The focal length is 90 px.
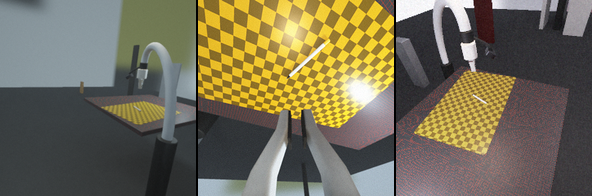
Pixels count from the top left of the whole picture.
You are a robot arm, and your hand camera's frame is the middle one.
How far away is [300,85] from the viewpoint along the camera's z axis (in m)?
0.28

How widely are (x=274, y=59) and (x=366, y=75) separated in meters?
0.26

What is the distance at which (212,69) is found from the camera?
231 mm

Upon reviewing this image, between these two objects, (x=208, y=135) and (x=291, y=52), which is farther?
(x=208, y=135)

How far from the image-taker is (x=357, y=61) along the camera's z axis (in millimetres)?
245

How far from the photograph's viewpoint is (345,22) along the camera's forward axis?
0.630ft

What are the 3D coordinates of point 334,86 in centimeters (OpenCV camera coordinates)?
(12.1, -3.6, 28.9)

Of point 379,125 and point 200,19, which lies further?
point 379,125

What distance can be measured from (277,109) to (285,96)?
0.06 meters

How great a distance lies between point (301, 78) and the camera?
0.26 meters

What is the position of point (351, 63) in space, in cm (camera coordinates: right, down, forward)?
(14.7, -9.1, 24.7)

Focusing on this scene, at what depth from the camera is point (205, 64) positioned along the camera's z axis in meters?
0.22

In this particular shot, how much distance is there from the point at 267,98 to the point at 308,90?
0.439 feet

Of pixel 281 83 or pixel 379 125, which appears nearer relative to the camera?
pixel 281 83

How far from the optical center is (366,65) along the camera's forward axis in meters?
0.25

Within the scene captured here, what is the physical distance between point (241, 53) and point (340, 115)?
39.0 centimetres

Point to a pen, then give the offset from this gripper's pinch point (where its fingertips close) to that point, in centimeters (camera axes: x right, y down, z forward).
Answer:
(309, 57), offset (3.2, -11.6, 12.0)

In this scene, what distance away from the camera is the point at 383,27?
202 mm
